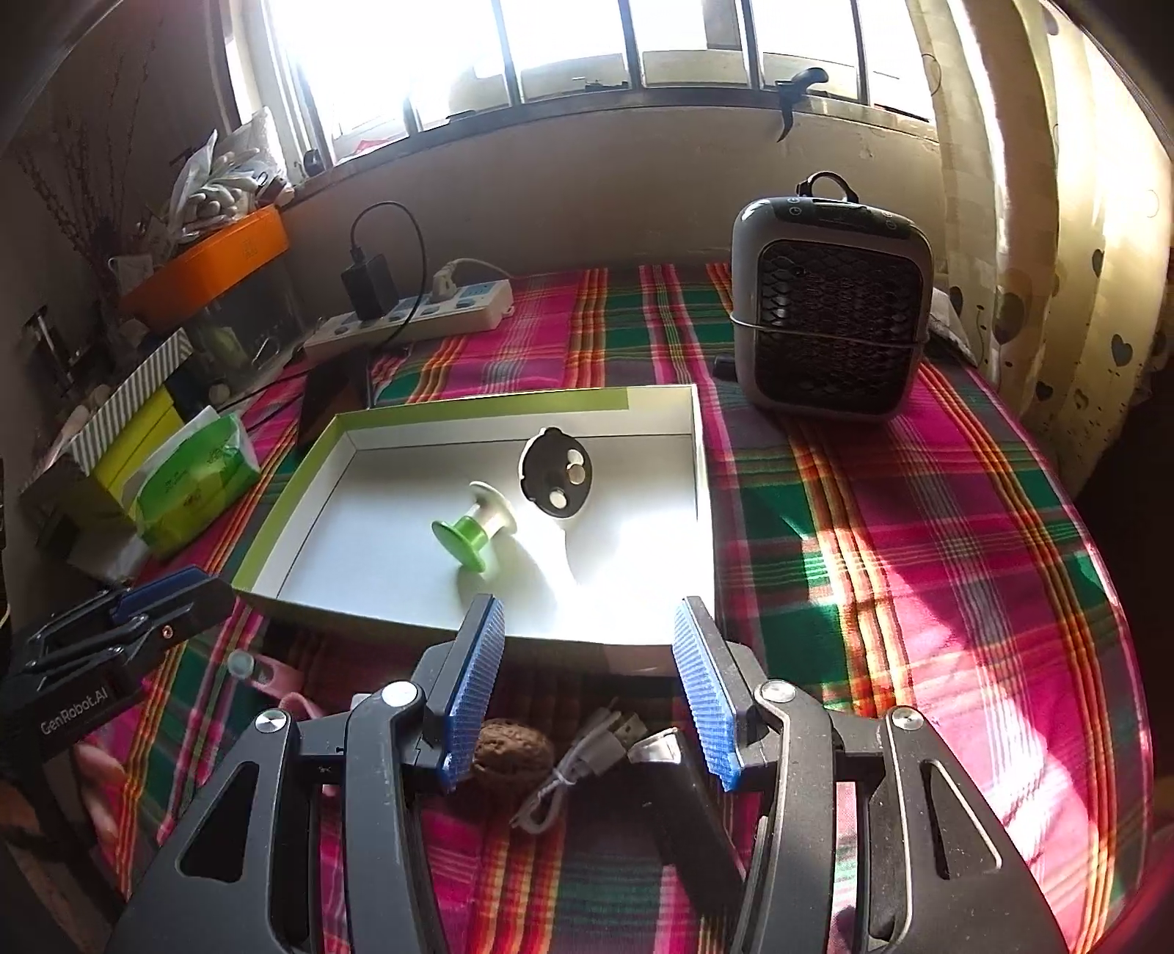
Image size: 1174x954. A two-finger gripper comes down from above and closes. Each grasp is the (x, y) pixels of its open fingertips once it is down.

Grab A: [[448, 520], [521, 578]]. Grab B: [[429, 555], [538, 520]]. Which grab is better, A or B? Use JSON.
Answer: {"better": "A", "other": "blocked"}

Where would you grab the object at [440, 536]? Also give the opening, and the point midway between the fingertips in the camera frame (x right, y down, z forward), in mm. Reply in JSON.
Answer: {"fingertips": [[451, 509], [531, 574]], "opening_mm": 66, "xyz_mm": [-48, 24, 222]}

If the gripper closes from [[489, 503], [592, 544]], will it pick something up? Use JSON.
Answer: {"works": false, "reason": "slips"}

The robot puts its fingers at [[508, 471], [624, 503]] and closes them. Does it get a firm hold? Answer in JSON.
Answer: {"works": true}

